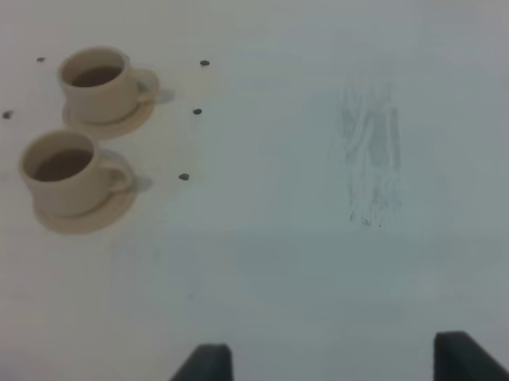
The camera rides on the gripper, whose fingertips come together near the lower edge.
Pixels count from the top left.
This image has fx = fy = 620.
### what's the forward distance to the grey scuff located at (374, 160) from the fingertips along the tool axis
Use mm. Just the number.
364

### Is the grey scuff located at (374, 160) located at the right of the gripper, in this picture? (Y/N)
Y.

